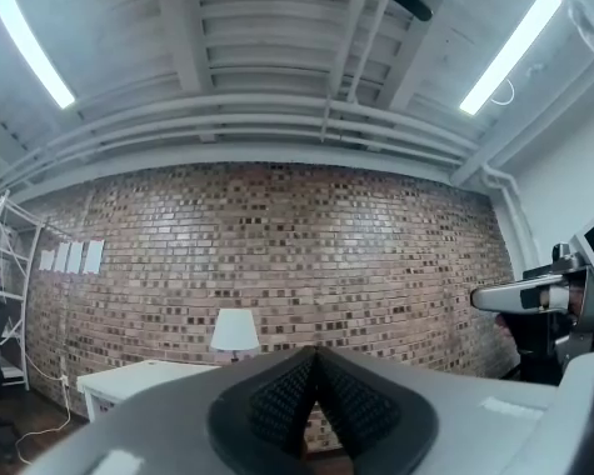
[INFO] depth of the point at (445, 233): 1.58 metres
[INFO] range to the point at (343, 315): 1.21 metres
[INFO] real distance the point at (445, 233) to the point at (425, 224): 0.27 metres
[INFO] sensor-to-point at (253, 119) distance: 1.40 metres
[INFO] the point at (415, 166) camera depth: 1.89 metres
